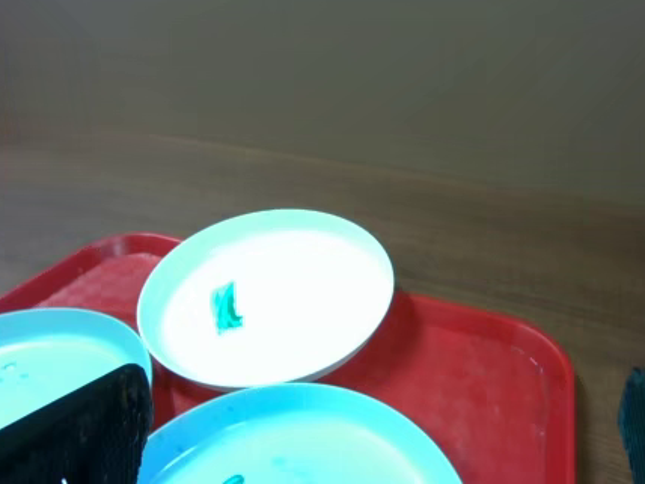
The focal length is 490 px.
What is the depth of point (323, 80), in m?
0.623
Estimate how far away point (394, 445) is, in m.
0.271
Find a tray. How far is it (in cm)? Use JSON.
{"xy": [490, 371], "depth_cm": 33.5}
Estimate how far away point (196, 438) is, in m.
0.267
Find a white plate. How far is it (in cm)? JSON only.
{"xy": [267, 297], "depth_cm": 38.6}
